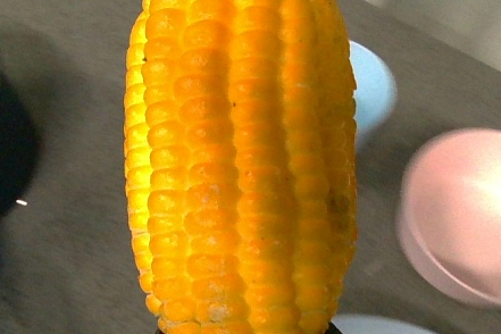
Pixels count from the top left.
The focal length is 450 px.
What does the arm have to do, in the gripper's frame, to bring its fingertips to the corn at (239, 190)? In centimeters, please. Roughly is fine. The end effector reaches the corn at (239, 190) with its fingertips after moving 0 centimeters to the left, 4 centimeters up and 1 centimeter back.
